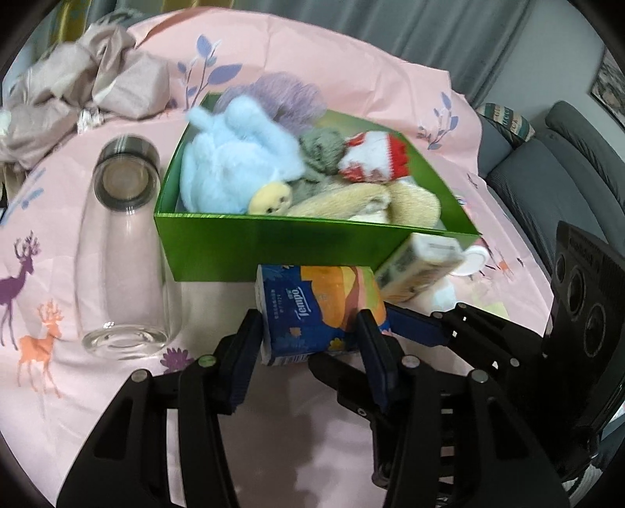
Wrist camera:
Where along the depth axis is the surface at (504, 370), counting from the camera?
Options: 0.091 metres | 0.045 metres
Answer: 0.091 metres
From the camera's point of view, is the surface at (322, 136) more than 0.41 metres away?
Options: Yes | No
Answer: No
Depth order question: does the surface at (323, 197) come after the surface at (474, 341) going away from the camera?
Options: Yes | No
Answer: Yes
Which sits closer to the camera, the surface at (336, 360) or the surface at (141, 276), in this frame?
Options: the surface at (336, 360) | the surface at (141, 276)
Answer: the surface at (336, 360)
